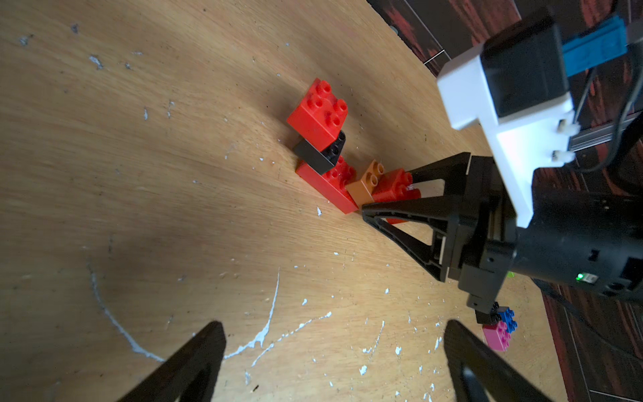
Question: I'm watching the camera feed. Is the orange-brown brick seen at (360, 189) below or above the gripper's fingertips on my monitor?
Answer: The orange-brown brick seen at (360, 189) appears above the gripper's fingertips in the picture.

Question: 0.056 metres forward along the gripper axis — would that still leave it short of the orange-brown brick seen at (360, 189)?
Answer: Yep.

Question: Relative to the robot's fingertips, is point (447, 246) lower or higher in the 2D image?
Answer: In the 2D image, point (447, 246) appears higher than the robot's fingertips.

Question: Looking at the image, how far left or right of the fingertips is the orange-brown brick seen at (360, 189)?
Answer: It comes to 2.7 centimetres right.

